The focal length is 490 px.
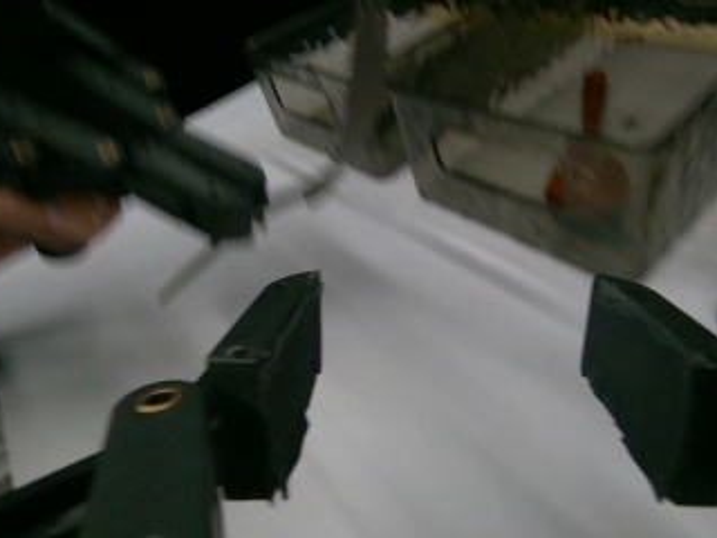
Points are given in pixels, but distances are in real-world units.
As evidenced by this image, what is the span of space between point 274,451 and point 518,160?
282 mm

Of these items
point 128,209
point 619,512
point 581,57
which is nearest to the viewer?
point 619,512

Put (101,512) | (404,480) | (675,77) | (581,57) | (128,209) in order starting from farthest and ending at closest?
(128,209), (581,57), (675,77), (404,480), (101,512)

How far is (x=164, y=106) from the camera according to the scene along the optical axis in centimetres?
19.0

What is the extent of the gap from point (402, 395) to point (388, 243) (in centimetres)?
10.6

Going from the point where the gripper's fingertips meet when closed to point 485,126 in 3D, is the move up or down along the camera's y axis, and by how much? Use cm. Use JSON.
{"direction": "up", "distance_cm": 7.2}

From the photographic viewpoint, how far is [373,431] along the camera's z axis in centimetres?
20.5

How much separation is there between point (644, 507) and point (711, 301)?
97mm

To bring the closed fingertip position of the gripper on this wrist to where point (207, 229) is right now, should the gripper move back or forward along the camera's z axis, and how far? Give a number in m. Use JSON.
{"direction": "forward", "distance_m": 0.058}

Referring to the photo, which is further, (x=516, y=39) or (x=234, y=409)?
(x=516, y=39)

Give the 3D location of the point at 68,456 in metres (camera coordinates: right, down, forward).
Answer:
(-0.142, 0.092, 0.252)

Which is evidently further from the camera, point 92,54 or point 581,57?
point 581,57

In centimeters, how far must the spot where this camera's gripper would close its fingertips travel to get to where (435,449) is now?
10.3

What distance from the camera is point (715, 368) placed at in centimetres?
6.1

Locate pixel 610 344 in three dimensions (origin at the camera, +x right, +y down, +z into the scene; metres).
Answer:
(0.047, 0.014, 0.087)

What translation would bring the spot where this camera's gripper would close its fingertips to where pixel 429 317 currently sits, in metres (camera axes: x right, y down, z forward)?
(0.016, 0.017, 0.128)

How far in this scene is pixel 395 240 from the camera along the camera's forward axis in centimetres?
29.0

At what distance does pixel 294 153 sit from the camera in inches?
16.11

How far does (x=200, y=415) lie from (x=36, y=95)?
0.575 feet

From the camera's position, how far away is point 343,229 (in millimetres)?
315

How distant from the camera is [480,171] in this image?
1.028ft

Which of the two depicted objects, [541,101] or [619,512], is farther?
[541,101]

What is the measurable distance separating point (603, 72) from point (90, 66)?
32.2cm

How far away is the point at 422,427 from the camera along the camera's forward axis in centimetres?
19.9

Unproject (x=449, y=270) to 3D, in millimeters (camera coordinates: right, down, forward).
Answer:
(49, 1, 258)

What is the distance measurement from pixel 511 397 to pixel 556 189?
121 mm

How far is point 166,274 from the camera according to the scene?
341 mm
